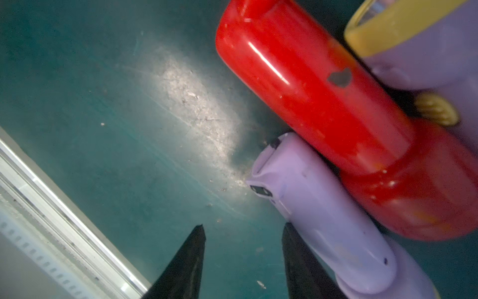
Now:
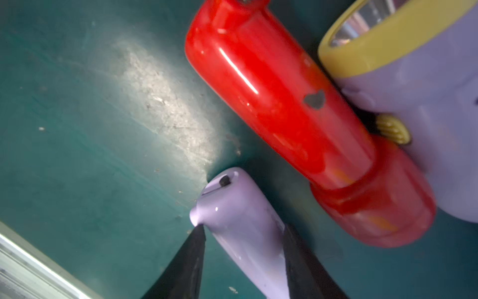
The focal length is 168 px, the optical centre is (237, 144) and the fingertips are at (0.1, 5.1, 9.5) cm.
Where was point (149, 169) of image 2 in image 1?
[184, 159]
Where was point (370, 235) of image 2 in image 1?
[408, 225]
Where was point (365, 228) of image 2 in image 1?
[402, 217]
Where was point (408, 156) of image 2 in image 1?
[457, 139]
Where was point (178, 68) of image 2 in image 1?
[209, 65]
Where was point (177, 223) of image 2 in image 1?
[208, 211]
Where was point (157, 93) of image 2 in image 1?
[191, 89]
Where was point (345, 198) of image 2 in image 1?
[378, 184]
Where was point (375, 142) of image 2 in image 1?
[413, 124]
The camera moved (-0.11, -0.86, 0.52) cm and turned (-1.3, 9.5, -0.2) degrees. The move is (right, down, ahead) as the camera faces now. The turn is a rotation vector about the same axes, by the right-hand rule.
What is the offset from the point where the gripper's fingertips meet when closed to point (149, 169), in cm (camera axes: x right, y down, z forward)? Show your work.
Same point in image 1: (184, 159)
Lens distortion: small
Corrected for the turn = (184, 159) rotated by (1.3, -9.5, 0.2) degrees = (151, 156)
Parallax in y = 156 - 169 = -13 px
Pixels from centre = 156 - 144 = 12 px
Depth = (focal length × move down - pixels from centre × move ahead) / parallax = (168 × (-0.86) - 12 × 0.52) / (-13) = (-144.48 - 6.24) / (-13) = -150.72 / (-13) = 11.6 cm
Right of the camera = (x - centre x) × depth / focal length = (149 - 237) × 11.6 / 168 = -6.1 cm
Down from the camera = (y - centre y) × depth / focal length = (169 - 144) × 11.6 / 168 = 1.7 cm
Offset = (right, down, depth) - fingertips = (-6.1, 1.7, 11.6) - (0.1, 5.1, 9.5) = (-6.2, -3.4, 2.1) cm
Between the fingers? no
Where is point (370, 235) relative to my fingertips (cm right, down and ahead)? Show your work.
Same point in image 1: (408, 225)
Lens distortion: small
Corrected for the turn = (408, 225) rotated by (1.3, -9.5, 0.2) degrees = (358, 210)
Parallax in y = 210 - 235 = -25 px
Pixels from centre = 210 - 144 = 66 px
Depth = (focal length × move down - pixels from centre × move ahead) / parallax = (168 × (-0.86) - 66 × 0.52) / (-25) = (-144.48 - 34.32) / (-25) = -178.8 / (-25) = 7.2 cm
Right of the camera ≈ 5.7 cm
Down from the camera ≈ 3.6 cm
Offset = (right, down, depth) - fingertips = (5.7, 3.6, 7.2) - (0.1, 5.1, 9.5) = (5.6, -1.5, -2.3) cm
Between the fingers? no
